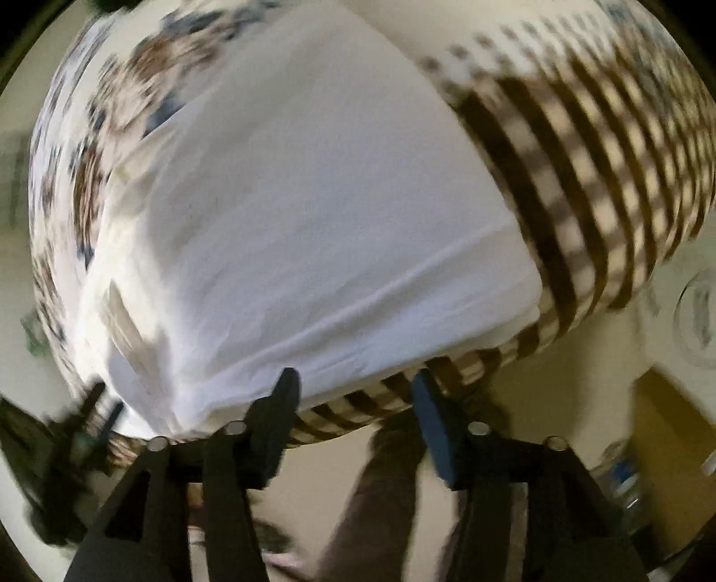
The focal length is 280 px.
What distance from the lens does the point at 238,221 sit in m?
0.175

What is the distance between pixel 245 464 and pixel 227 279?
15.2 cm

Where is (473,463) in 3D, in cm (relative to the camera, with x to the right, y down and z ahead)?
(3.3, 4.6, 6.3)

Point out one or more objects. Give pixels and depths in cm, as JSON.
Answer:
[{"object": "pants", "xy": [304, 215], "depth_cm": 16.4}]

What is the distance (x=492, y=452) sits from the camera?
0.207ft

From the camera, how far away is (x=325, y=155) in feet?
0.498

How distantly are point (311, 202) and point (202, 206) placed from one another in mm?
93

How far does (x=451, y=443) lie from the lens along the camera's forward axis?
7.3cm

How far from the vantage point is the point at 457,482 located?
0.061 meters

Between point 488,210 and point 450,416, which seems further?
point 488,210

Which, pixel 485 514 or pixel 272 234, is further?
pixel 272 234

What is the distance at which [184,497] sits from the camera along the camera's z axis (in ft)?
0.173

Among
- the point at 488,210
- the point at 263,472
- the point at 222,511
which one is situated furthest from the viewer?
the point at 488,210

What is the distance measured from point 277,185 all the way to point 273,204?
13mm

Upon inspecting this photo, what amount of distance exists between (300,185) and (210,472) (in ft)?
0.520

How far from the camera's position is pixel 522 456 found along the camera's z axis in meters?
0.061

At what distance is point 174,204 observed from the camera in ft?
0.597

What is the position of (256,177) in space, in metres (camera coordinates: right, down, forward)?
(-0.068, -0.084, 0.164)
